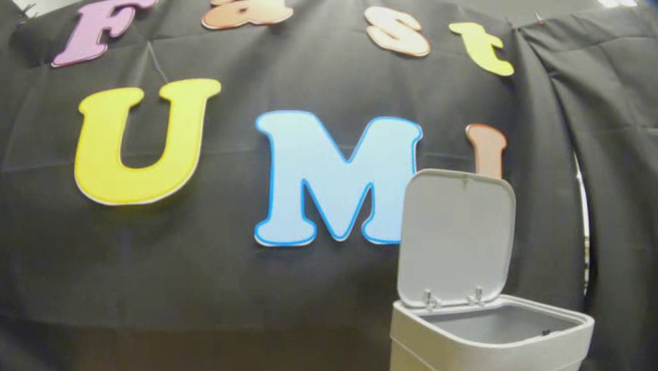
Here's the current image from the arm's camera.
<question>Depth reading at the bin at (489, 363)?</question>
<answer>220 millimeters.</answer>
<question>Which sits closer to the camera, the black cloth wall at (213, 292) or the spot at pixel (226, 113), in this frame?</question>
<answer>The black cloth wall at (213, 292).</answer>
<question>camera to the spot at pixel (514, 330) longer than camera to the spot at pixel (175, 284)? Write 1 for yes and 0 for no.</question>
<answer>0</answer>
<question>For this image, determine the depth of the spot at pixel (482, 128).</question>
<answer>905 millimeters.</answer>
